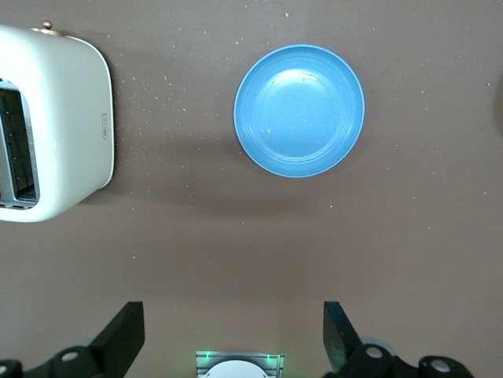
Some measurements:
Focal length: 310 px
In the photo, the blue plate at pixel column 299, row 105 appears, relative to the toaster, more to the right.
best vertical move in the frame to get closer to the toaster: up
